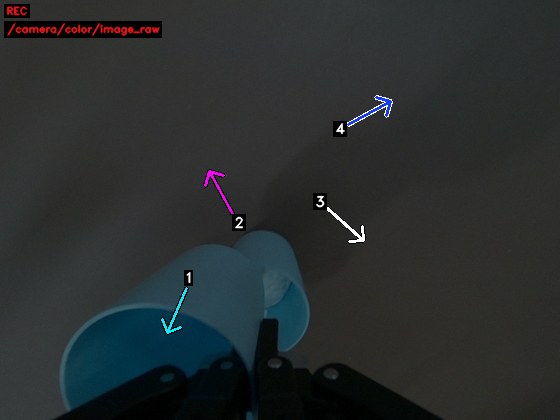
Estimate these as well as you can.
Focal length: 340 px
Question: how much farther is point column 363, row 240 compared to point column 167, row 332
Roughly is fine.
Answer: I'd say 114 millimetres.

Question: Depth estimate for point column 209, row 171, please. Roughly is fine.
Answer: I'd say 284 millimetres.

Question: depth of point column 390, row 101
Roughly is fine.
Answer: Roughly 261 millimetres from the viewpoint.

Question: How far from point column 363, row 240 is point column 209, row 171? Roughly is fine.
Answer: Roughly 146 millimetres.

